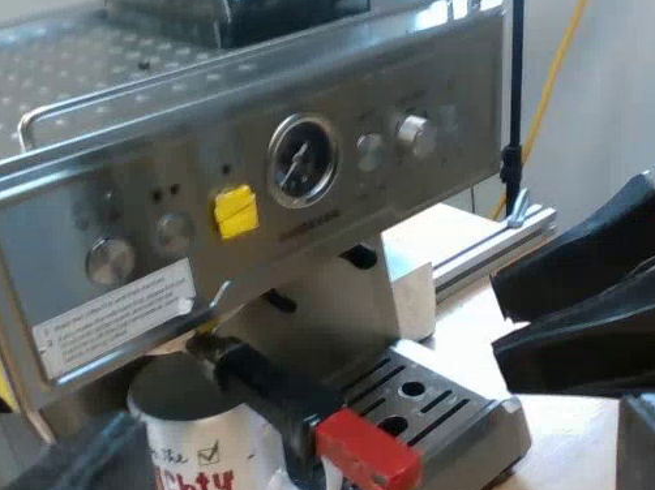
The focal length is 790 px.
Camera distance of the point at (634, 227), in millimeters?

298 mm

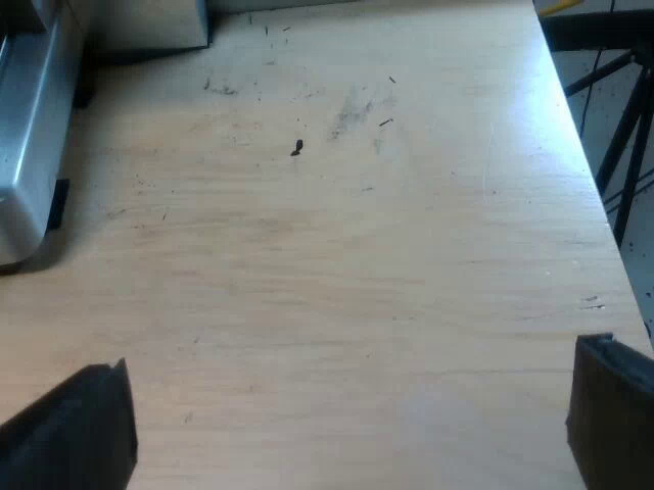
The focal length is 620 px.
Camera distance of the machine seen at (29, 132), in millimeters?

321 mm

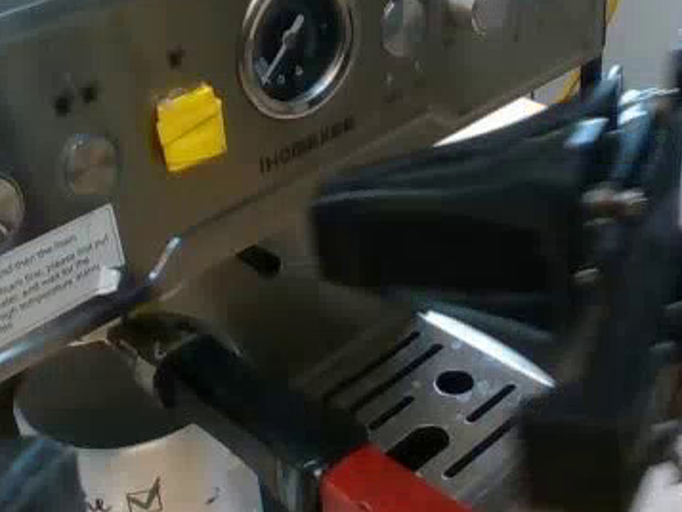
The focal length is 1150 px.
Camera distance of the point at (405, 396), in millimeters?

548 mm

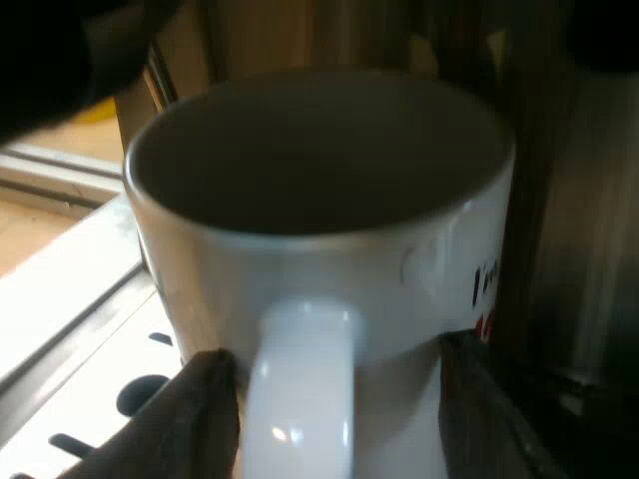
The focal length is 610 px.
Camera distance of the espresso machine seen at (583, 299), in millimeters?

182 mm

